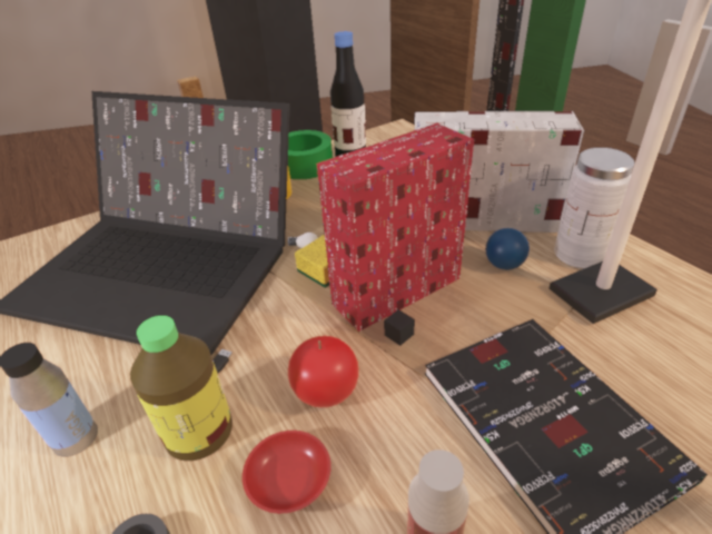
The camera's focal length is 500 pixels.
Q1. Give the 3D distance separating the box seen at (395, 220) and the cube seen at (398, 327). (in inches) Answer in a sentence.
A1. The cube seen at (398, 327) lies at a distance from the box seen at (395, 220) of about 4.8 inches.

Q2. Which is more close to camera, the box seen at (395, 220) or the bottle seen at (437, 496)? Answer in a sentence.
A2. Looking at the box seen at (395, 220) and the bottle seen at (437, 496), what sits nearer the lens is the bottle.

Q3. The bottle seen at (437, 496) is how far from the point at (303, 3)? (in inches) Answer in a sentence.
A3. The estimated distance from the bottle seen at (437, 496) to the point at (303, 3) is 66.1 inches.

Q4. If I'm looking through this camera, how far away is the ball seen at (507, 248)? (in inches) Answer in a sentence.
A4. The ball seen at (507, 248) appears at a camera distance of 25.2 inches.

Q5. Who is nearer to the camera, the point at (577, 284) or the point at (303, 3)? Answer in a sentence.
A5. Comparing the point at (577, 284) with the point at (303, 3), the nearer to the camera is the point at (577, 284).

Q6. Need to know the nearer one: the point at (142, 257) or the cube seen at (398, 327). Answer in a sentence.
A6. Of the point at (142, 257) and the cube seen at (398, 327), nearest the camera position is the cube seen at (398, 327).

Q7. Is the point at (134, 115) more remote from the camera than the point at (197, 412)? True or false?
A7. True

